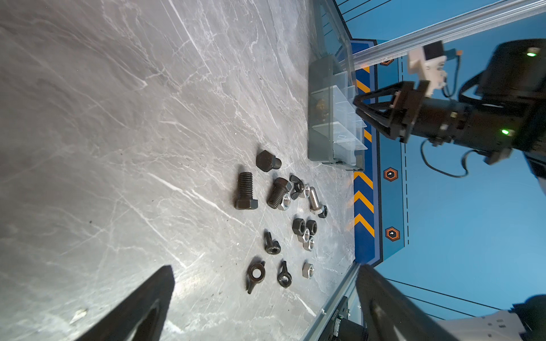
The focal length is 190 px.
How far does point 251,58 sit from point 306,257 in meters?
0.33

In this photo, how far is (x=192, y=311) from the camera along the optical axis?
17.8 centimetres

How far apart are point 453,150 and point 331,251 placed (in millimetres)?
504

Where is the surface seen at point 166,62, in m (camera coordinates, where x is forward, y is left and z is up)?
(0.163, 0.086, 0.085)

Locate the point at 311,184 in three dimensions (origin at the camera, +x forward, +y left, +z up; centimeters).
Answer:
(39.5, -9.3, -3.3)

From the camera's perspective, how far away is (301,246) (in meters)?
0.35

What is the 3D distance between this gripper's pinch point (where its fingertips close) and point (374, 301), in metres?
0.05

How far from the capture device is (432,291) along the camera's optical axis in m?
0.61

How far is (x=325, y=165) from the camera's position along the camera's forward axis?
1.498 feet

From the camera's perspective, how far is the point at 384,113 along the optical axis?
317 mm

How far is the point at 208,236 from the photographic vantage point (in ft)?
0.63

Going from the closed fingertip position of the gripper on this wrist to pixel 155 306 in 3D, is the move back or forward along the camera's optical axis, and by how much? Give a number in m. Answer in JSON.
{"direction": "back", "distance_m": 0.017}

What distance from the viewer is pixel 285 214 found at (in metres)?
0.31

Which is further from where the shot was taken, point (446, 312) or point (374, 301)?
point (446, 312)

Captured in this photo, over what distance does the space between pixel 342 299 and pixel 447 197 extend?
447mm

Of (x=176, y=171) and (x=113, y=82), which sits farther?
(x=176, y=171)

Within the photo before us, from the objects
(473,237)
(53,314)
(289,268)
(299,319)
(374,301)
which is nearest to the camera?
(374,301)

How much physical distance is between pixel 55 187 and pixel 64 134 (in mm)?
30

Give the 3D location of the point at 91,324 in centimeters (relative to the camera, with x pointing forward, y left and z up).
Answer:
(12.2, 11.2, -9.4)

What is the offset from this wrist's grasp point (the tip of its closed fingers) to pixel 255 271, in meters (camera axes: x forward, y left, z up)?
(0.154, 0.015, -0.076)

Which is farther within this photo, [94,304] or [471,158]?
[471,158]

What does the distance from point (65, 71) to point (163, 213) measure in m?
0.11

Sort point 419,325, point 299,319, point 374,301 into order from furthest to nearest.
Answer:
1. point 299,319
2. point 374,301
3. point 419,325

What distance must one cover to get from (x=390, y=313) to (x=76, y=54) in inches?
8.32

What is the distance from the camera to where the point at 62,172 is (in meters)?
0.11

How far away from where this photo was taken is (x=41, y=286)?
0.11 m

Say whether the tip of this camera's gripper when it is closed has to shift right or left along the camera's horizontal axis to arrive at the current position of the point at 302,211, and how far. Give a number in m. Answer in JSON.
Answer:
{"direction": "right", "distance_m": 0.068}
